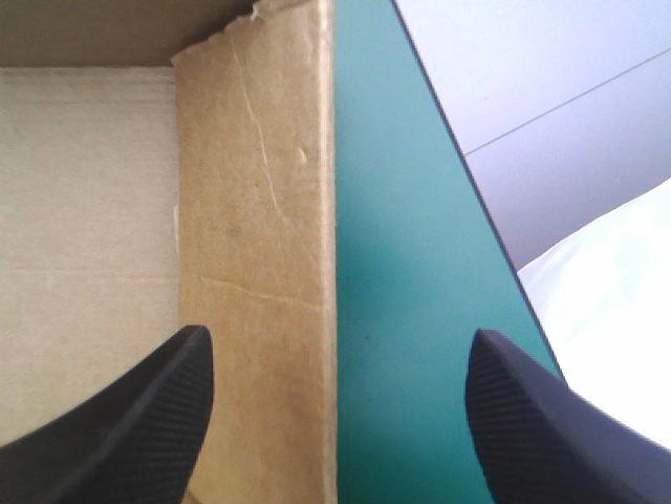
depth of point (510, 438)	9.7 cm
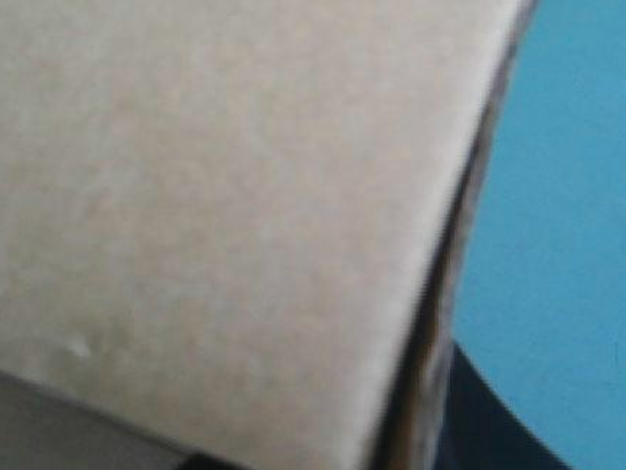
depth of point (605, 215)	25.5 cm
